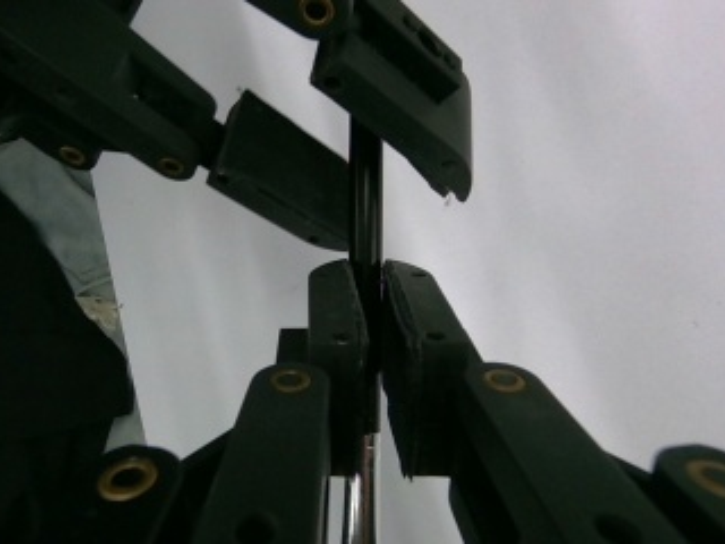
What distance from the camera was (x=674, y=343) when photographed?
16.3 centimetres

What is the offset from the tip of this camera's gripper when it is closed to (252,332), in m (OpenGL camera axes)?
(-0.041, -0.014, -0.069)

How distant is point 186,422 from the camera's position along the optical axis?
0.594ft

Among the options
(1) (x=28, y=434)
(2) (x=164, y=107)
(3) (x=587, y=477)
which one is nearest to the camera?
(3) (x=587, y=477)

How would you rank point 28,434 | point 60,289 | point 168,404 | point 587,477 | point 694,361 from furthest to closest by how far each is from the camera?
point 60,289
point 28,434
point 168,404
point 694,361
point 587,477

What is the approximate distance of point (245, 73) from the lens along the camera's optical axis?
0.640 feet

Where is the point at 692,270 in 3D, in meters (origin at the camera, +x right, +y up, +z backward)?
(0.105, 0.000, -0.165)

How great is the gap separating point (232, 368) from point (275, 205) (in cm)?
9.7

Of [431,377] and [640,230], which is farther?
[640,230]

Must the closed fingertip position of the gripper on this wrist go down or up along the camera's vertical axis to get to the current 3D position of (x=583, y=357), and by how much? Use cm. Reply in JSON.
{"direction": "down", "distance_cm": 1.9}

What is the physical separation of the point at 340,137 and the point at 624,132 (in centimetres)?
9.7

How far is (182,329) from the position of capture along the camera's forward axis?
0.609 ft

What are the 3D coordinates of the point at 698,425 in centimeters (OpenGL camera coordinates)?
(10.3, -4.7, -16.0)

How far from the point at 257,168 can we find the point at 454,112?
4.2 cm

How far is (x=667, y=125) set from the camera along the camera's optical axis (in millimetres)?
171

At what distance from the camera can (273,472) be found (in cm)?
5.2

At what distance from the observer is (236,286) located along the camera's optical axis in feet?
0.606

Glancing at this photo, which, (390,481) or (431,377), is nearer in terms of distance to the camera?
(431,377)

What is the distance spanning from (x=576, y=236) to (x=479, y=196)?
0.114ft

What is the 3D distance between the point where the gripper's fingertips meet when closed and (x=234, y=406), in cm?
9.2

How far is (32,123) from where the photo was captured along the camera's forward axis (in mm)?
96

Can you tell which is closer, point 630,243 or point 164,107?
point 164,107

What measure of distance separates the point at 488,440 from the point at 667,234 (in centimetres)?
13.8

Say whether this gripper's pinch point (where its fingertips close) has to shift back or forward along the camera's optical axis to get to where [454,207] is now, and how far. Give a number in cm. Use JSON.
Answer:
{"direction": "forward", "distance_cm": 6.5}

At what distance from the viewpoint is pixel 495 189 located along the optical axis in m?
0.177

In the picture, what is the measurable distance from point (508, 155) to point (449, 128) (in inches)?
3.74

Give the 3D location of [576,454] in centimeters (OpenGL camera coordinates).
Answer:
(2.4, -2.0, -5.7)
